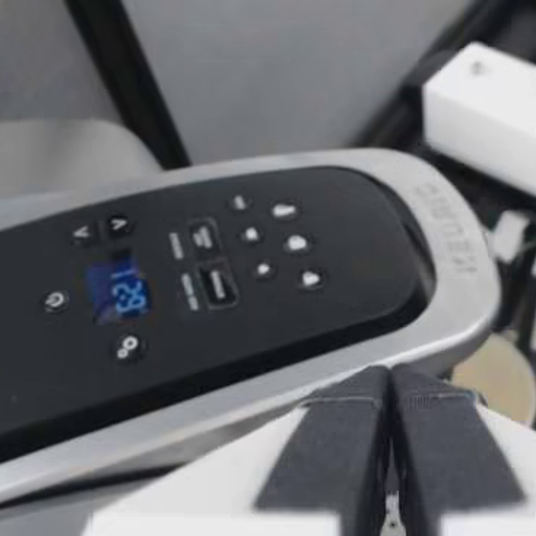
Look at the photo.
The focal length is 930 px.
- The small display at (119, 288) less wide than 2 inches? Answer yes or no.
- Yes.
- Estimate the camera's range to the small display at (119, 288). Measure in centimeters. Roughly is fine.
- 29 centimeters.
